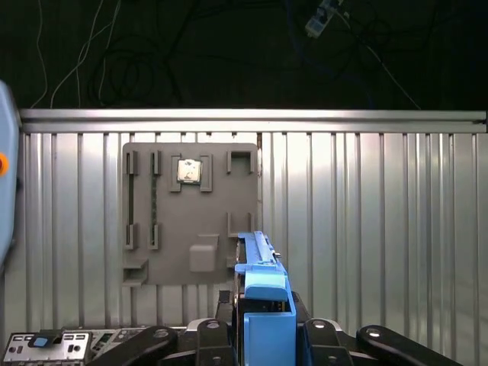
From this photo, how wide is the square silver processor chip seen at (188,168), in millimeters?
Close to 34 mm.
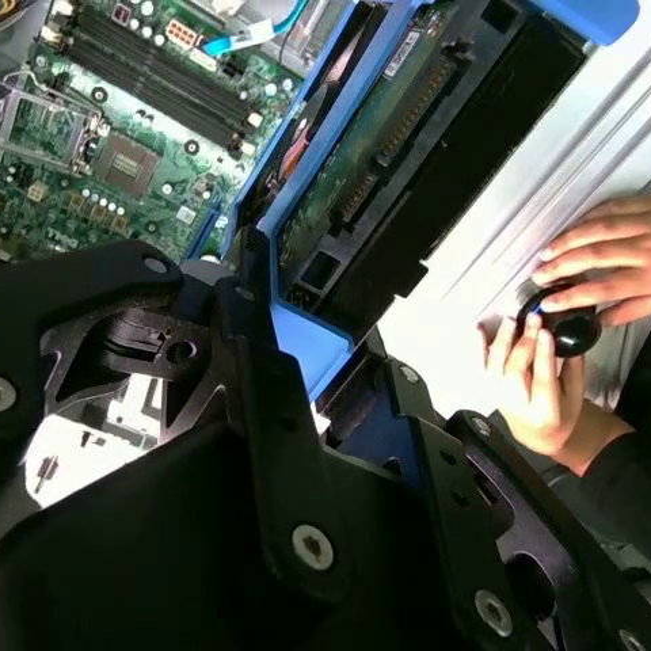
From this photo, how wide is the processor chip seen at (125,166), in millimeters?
Close to 41 mm.
